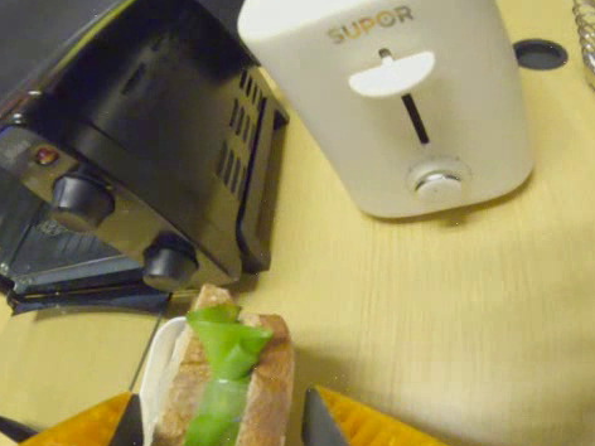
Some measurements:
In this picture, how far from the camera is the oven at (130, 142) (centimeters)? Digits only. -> 20.0
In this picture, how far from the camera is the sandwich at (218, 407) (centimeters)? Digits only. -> 12.0
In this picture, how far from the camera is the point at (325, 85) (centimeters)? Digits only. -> 19.2
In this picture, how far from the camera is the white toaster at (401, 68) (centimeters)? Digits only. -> 16.7
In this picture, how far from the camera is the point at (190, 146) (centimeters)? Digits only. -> 24.6
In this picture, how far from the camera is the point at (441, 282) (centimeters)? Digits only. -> 24.0
